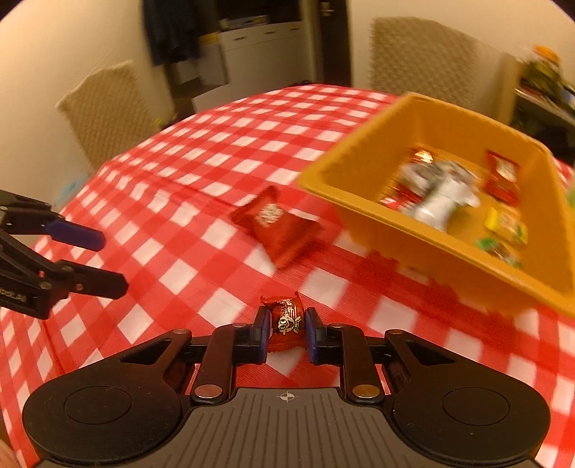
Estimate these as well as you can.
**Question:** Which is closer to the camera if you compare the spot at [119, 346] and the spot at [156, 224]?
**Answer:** The spot at [119, 346] is in front.

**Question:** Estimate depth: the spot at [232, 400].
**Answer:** 55 mm or so.

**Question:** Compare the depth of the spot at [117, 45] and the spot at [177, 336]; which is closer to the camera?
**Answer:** Pretty sure it's the spot at [177, 336].

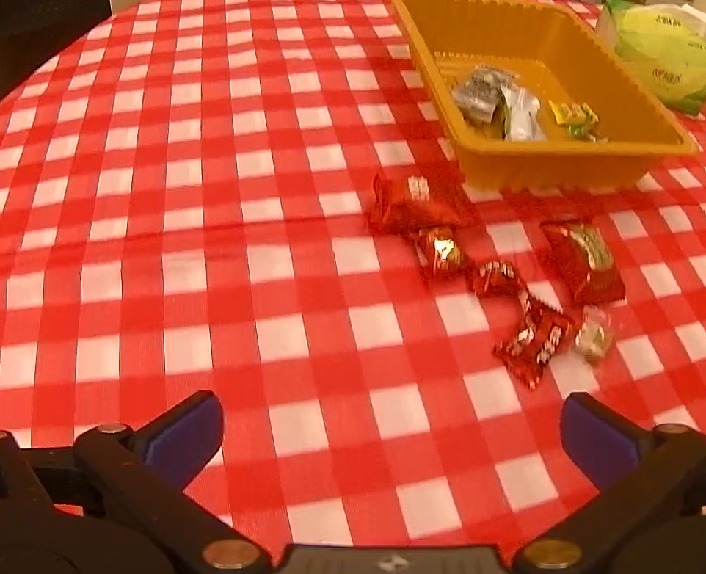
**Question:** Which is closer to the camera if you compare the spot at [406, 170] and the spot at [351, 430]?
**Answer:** The spot at [351, 430] is in front.

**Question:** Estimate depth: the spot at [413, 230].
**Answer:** 342 mm or so.

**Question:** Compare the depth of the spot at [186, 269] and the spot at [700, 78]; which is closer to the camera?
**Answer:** Pretty sure it's the spot at [186, 269].

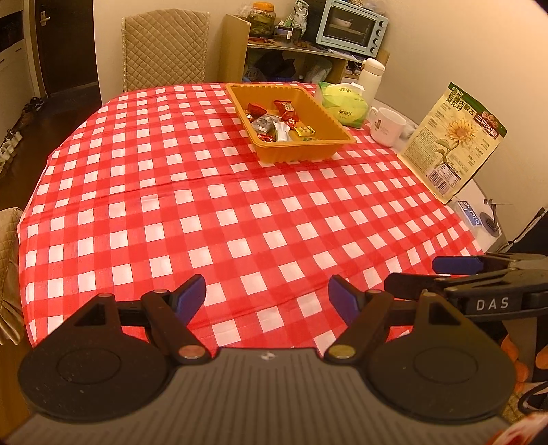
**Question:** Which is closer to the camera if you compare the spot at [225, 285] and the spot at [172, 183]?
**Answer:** The spot at [225, 285] is in front.

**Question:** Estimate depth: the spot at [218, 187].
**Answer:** 391 mm or so.

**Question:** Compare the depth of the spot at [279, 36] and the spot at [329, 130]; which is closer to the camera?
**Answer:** Pretty sure it's the spot at [329, 130].

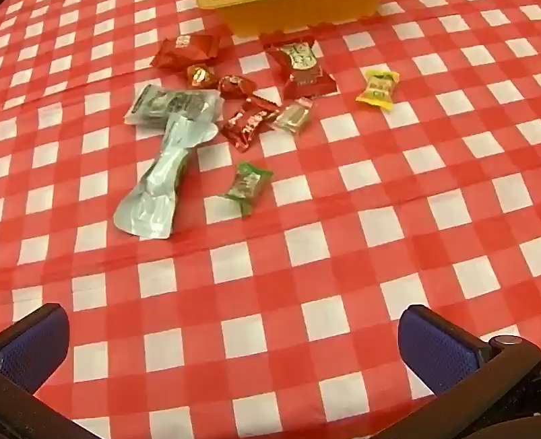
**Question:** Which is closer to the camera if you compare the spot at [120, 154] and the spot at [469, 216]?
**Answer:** The spot at [469, 216] is in front.

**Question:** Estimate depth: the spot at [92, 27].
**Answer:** 543 mm or so.

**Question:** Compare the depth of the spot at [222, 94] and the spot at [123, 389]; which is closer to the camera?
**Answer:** Pretty sure it's the spot at [123, 389].

